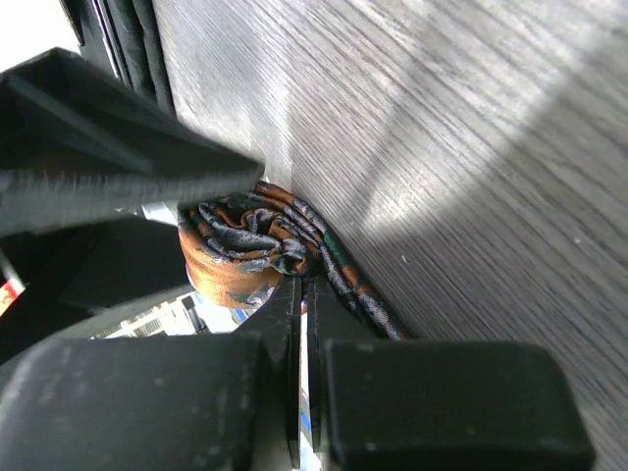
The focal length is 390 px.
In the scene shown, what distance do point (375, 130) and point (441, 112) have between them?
0.070 feet

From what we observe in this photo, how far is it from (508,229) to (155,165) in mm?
104

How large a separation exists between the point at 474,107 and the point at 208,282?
0.352 ft

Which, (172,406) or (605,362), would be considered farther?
(605,362)

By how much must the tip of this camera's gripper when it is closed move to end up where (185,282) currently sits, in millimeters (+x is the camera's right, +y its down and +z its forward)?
(-53, 2, 14)

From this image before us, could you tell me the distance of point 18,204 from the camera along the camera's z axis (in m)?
0.102

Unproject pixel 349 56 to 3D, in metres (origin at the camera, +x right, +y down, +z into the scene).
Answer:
(0.008, -0.042, 0.089)

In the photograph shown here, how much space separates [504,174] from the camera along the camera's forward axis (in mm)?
68

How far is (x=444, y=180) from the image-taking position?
0.081m

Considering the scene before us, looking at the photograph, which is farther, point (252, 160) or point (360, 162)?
point (252, 160)

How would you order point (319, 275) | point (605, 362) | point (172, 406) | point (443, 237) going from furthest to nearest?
point (319, 275) → point (443, 237) → point (605, 362) → point (172, 406)

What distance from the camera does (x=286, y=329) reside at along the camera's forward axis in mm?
88

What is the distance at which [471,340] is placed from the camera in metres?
0.097

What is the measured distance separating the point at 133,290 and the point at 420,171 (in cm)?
12.6

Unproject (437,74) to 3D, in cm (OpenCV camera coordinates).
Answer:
(2.3, -3.0, 7.1)

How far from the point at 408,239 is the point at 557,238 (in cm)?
4.0

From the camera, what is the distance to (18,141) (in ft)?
0.380

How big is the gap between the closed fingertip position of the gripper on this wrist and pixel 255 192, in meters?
0.040

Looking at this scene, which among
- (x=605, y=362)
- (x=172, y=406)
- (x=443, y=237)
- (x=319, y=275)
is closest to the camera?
(x=172, y=406)

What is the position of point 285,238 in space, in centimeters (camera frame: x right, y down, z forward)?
(-1.1, 0.1, 13.8)

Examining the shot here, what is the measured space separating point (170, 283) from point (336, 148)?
0.096 metres

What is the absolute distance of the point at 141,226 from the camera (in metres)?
0.180

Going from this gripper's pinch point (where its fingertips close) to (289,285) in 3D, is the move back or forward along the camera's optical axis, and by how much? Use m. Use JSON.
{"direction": "back", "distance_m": 0.024}

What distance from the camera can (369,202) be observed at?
0.356 ft

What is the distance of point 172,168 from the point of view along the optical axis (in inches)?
4.91

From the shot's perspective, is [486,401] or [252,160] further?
[252,160]

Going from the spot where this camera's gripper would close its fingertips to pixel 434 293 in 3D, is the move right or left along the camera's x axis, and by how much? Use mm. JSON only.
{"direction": "right", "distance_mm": 34}
